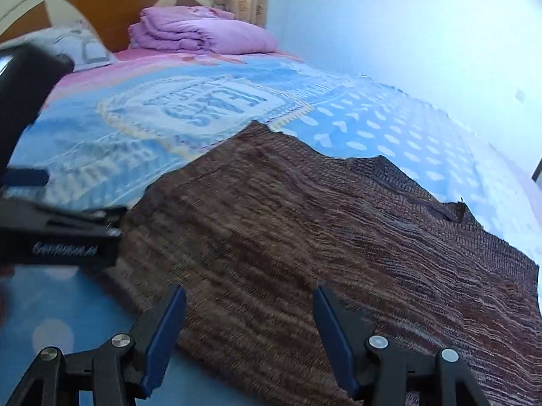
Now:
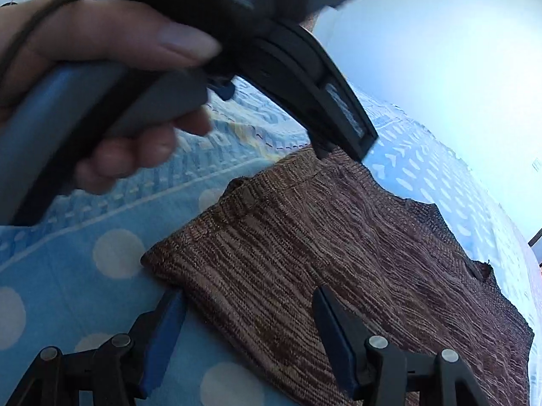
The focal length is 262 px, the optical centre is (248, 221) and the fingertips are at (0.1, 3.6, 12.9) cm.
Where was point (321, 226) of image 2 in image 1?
[232, 206]
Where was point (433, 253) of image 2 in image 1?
[379, 204]
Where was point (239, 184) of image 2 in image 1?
[148, 189]
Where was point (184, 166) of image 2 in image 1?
[115, 186]
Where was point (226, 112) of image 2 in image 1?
[157, 129]
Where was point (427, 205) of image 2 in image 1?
[372, 158]
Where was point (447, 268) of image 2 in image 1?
[398, 216]
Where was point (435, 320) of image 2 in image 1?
[376, 272]
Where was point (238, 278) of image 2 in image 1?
[145, 264]
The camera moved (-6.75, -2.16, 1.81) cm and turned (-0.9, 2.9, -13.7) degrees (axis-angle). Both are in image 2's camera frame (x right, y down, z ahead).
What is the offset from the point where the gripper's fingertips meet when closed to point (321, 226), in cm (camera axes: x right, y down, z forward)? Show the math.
In image 1: (232, 206)
Lens distortion: small
With the camera's turn undone = (232, 206) rotated by (0.9, -2.9, 13.7) degrees = (223, 197)
Parallax in x = 223 − 321 = -98 px
Pixels from centre = 223 − 248 = -25 px
Depth = (focal length × move right − pixels from centre × move ahead) / parallax = (262 × (-6.75) − (-25) × 1.81) / (-98) = (-1768.5 − (-45.25)) / (-98) = -1723.25 / (-98) = 17.6 cm
Right of the camera ≈ 5.1 cm
Down from the camera ≈ 0.4 cm
Offset = (right, down, depth) − fingertips = (5.1, 0.4, 17.6) − (0.1, 3.6, 12.9) = (5.0, -3.2, 4.7) cm
Is that point where the fingertips would close? no
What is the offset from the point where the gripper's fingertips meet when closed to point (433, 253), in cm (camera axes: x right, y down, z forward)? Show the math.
In image 1: (379, 204)
Lens distortion: too large to triangulate
Estimated depth ≈ 20.2 cm
Right of the camera ≈ 17.7 cm
Down from the camera ≈ 3.0 cm
Offset = (right, down, depth) − fingertips = (17.7, 3.0, 20.2) − (0.1, 3.6, 12.9) = (17.6, -0.6, 7.3) cm
Is that point where the fingertips would close? no
